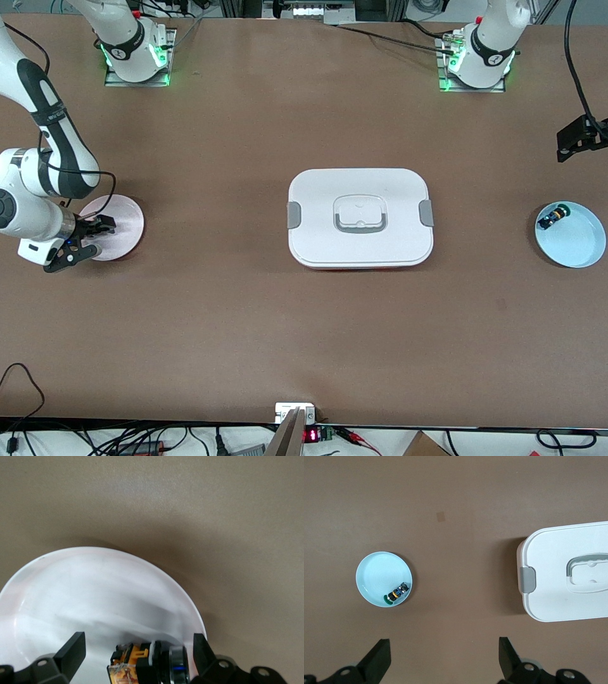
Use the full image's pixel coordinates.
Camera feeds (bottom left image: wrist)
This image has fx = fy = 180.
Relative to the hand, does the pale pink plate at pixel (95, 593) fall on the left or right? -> Left.
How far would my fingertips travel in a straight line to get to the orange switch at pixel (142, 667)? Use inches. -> 1.1 inches.
